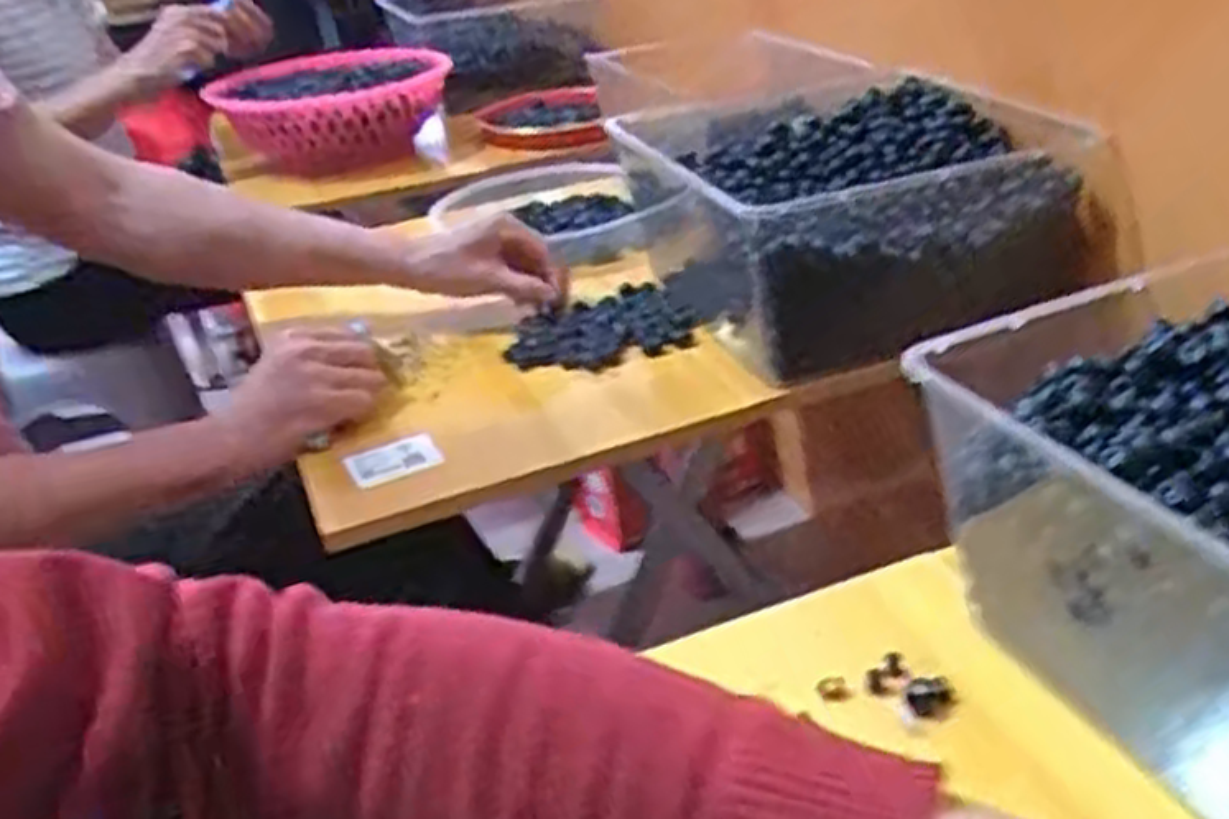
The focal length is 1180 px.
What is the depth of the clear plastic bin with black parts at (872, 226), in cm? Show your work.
Endpoints: (668, 264), (1118, 161)
True size ≈ 38.9 cm
Size in the image = sqrt((1118 - 668)^2 + (264 - 161)^2) = 462 px
Distance = focal length * true size / size in the image = 1180 * 38.9 / 462 = 99.4 cm
